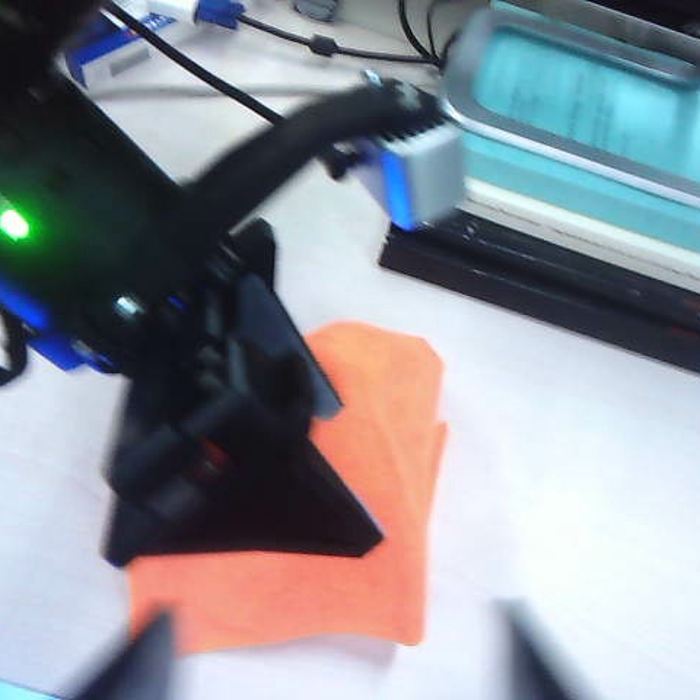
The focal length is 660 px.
Q1. Gripper needs to face the green light at (x=12, y=222). What's the shift across and up/down?
A1. I'd say 88mm left and 23mm up.

Q2. Tell me the distance between the camera and the green light at (x=12, y=222).
A2. Close to 162mm.

